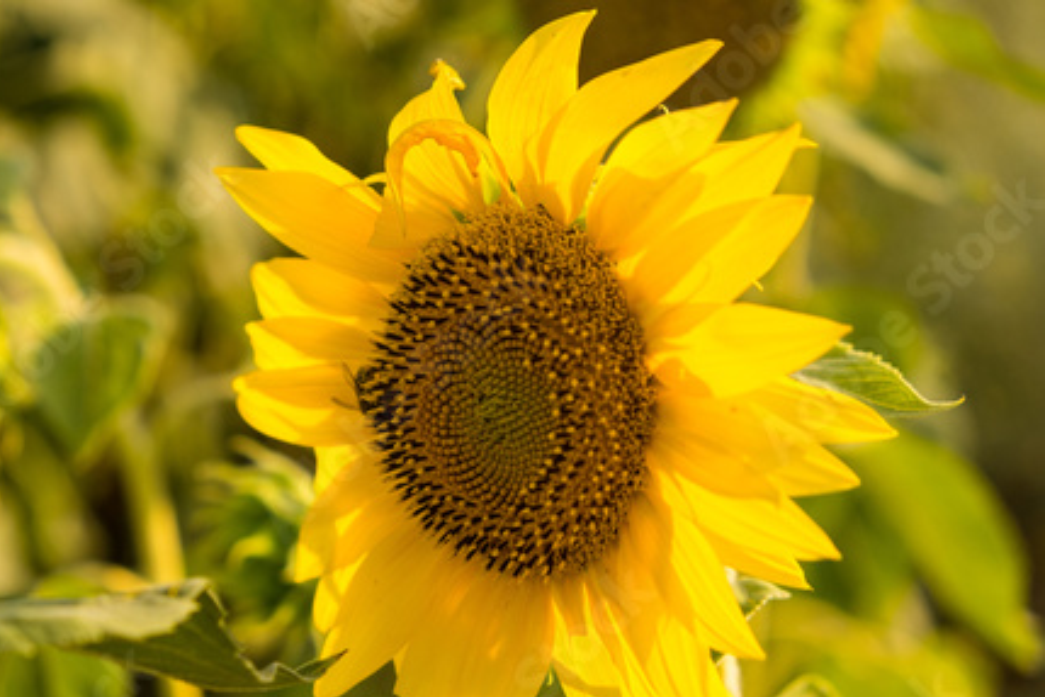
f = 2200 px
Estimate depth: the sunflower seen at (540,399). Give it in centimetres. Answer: Approximately 61.5 centimetres.
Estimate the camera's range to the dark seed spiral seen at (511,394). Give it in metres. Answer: Approximately 0.623 metres.
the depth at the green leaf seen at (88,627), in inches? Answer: Approximately 20.9 inches.
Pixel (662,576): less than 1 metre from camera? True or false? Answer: True.
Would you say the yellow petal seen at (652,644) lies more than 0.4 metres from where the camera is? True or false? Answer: True.
